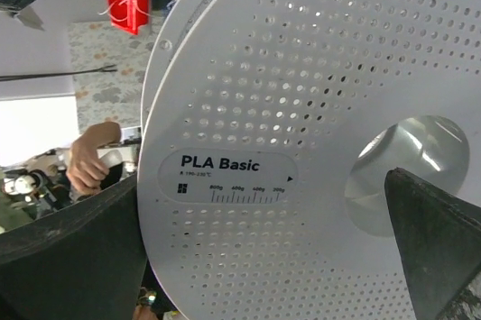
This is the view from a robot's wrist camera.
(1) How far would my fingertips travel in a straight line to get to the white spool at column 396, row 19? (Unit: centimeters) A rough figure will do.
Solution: 7 cm
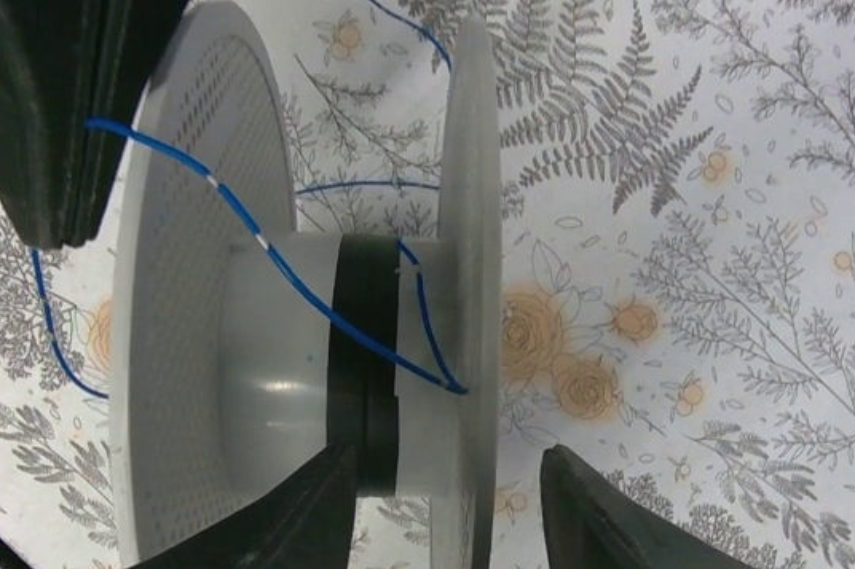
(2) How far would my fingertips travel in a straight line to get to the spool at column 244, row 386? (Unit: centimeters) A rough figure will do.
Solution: 6 cm
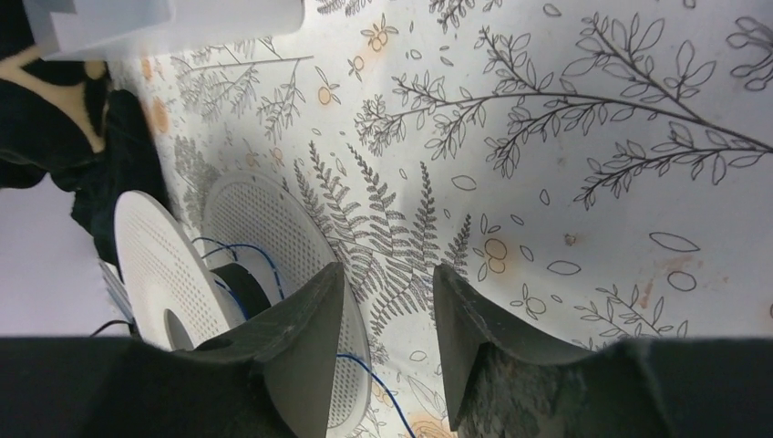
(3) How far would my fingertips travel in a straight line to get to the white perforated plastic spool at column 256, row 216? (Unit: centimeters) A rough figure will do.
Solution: 15 cm
